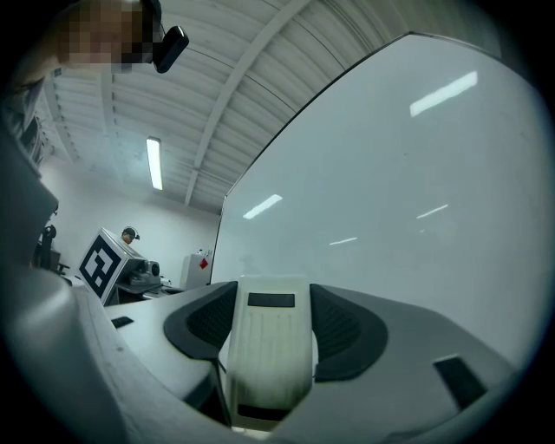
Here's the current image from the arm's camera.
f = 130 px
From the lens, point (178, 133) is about 1.26 metres away.
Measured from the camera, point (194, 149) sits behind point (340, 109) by 1.32 metres.
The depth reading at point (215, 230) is 2.91 metres.
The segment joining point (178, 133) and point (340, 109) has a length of 1.98 metres.
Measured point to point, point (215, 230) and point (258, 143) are 2.21 metres apart.
